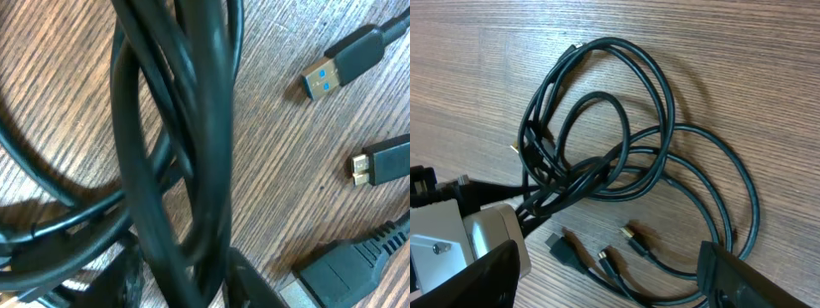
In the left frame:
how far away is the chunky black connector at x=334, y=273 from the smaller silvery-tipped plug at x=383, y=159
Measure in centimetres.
My estimate is 4.6 cm.
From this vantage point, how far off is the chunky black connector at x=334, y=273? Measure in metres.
The camera is 0.123 m from the chunky black connector at x=334, y=273.
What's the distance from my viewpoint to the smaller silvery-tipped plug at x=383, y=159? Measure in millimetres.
It's 122 mm away.
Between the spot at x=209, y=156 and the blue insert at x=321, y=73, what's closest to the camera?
The spot at x=209, y=156 is nearer the lens.
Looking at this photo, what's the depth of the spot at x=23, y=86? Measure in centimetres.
Looks like 11.8 cm.
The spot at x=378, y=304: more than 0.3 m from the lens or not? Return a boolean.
false
